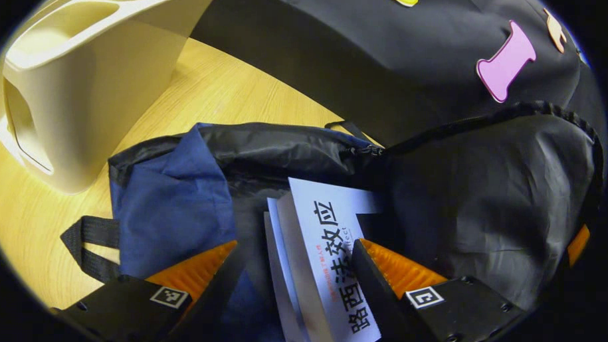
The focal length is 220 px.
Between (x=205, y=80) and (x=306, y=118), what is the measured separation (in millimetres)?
202

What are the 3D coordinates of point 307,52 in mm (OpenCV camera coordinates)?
(10, -260, 349)

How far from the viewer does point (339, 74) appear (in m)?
0.384

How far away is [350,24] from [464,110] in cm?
35.2

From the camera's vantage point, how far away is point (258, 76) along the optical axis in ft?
1.246

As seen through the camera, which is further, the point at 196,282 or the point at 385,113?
the point at 385,113

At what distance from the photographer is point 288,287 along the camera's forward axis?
5.00 inches

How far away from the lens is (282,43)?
334 millimetres

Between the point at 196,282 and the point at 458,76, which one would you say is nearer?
the point at 196,282

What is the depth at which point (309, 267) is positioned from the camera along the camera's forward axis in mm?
119

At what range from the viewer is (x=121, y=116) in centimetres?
13.2

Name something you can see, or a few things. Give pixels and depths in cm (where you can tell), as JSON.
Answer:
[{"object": "worktop", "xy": [193, 91], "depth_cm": 25.6}, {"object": "cream bookshelf", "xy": [72, 91]}, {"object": "book", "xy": [335, 271], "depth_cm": 12.5}, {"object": "open schoolbag", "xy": [172, 212]}]

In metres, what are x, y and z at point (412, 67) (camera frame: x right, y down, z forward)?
(0.223, -0.235, 0.336)

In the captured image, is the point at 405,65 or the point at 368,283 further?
the point at 405,65

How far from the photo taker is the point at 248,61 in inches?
14.63

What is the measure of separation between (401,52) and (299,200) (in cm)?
37.9

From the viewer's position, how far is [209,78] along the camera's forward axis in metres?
0.293

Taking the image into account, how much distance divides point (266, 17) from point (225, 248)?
0.416 metres
